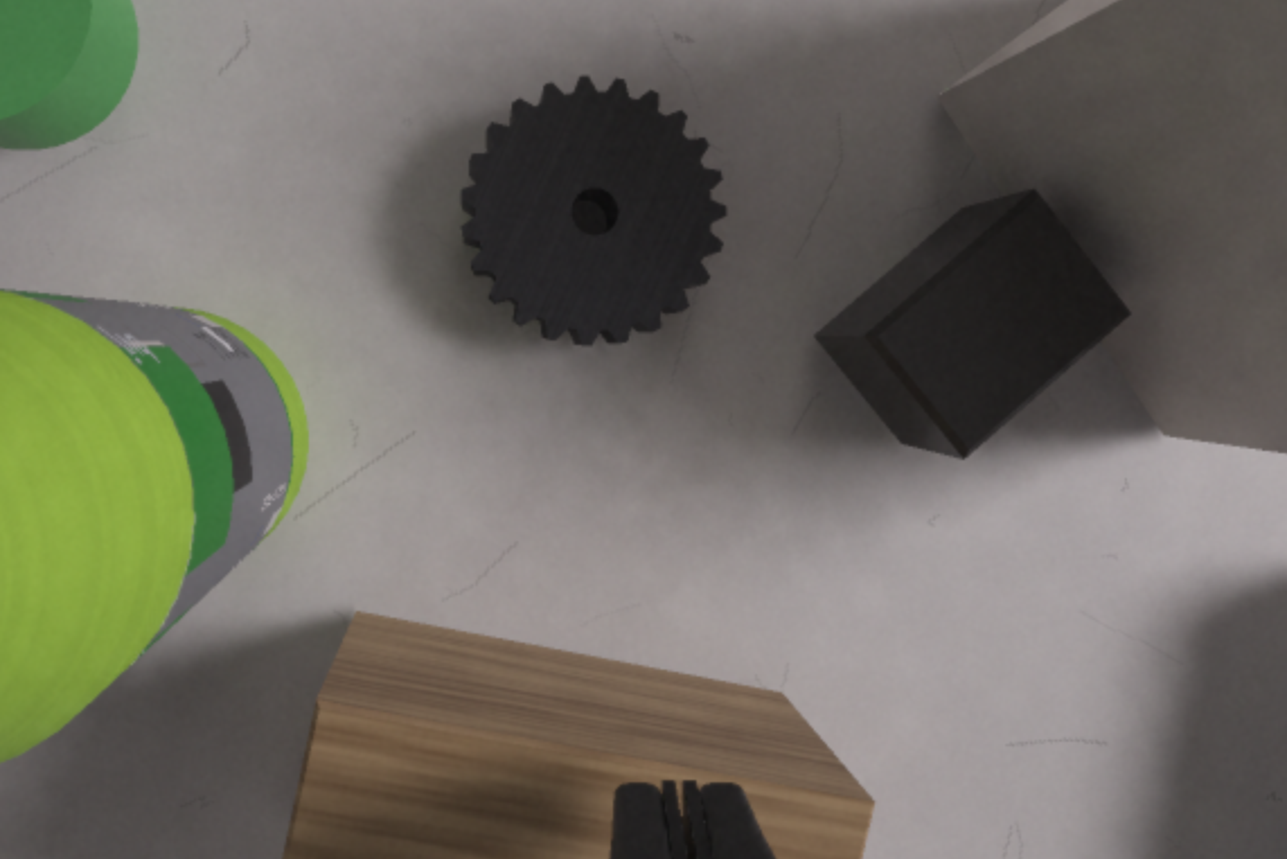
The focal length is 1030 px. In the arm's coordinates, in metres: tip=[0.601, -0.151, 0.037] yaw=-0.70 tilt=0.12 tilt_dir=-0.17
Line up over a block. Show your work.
Block: at (528, 778)
Spot straight below the gripper: (660, 778)
Error right in the image ≈ -0.018 m
Error up in the image ≈ 0.001 m
Image right, in the arm's axes = (cos(yaw), sin(yaw)) = (cos(-0.70), sin(-0.70)) = (0.765, -0.644)
Image up, in the arm's axes = (-sin(yaw), cos(yaw)) = (0.644, 0.765)
Move = error right × image right + error up × image up = -0.018 × (0.765, -0.644) + 0.001 × (0.644, 0.765) = (-0.013, 0.012) m
Goal = tip + move = (0.601, -0.151) + (-0.013, 0.012) = (0.588, -0.139) m
Length of the move = √((-0.013)² + 0.012²) = 0.018 m
Already lined up (within 0.02 m)? 0.018 < 0.02, so yes
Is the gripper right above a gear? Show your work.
Gear: at (609, 174)
Spot straight below the gripper: (660, 778)
Error right in the image ≈ -0.002 m
Error up in the image ≈ 0.083 m
Image right, in the arm's axes = (cos(yaw), sin(yaw)) = (cos(-0.70), sin(-0.70)) = (0.765, -0.644)
Image up, in the arm's axes = (-sin(yaw), cos(yaw)) = (0.644, 0.765)
Move = error right × image right + error up × image up = -0.002 × (0.765, -0.644) + 0.083 × (0.644, 0.765) = (0.052, 0.065) m
Goal = tip + move = (0.601, -0.151) + (0.052, 0.065) = (0.653, -0.086) m
Length of the move = √(0.052² + 0.065²) = 0.083 m
Lined up (within 0.02 m)? 0.083 ≥ 0.02, so no
